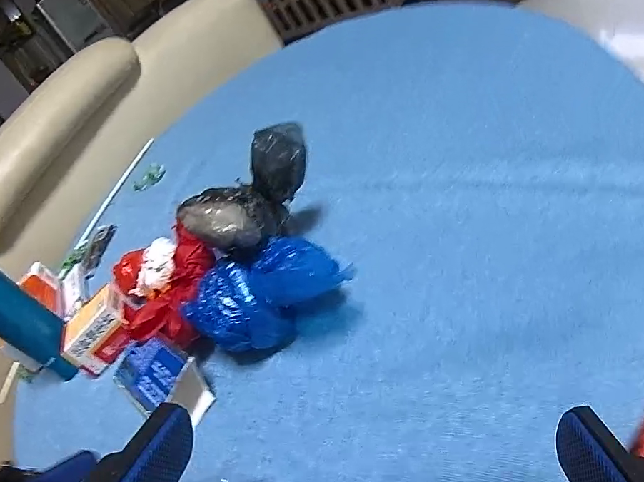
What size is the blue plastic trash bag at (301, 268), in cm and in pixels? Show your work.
Real size ≈ 4.6 cm
Edges: (275, 306), (318, 246)
Size in pixels = √((318 - 275)² + (306 - 246)²) = 74 px
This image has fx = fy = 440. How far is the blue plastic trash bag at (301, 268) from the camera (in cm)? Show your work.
Depth = focal length × real size / size in pixels = 440 × 4.6 / 74 = 27.4 cm
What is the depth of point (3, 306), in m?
0.335
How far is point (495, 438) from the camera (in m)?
0.200
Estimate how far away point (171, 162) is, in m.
0.615
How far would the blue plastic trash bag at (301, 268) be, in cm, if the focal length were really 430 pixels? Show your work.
Depth = focal length × real size / size in pixels = 430 × 4.6 / 74 = 26.7 cm
